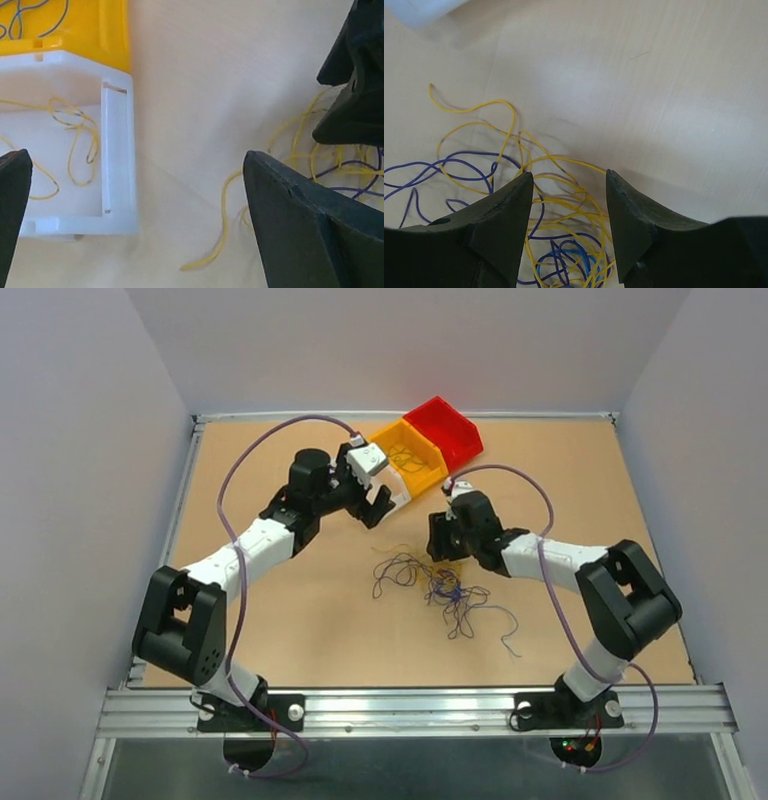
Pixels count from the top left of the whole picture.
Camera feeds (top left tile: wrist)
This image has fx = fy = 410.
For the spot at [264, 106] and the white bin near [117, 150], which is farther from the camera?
The spot at [264, 106]

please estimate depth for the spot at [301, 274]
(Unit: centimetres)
10.1 centimetres

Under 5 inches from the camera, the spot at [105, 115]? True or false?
False

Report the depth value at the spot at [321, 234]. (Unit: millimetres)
89 millimetres

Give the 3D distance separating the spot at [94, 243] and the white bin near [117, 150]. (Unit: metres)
0.077 metres

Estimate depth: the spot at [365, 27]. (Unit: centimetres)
17.9 centimetres

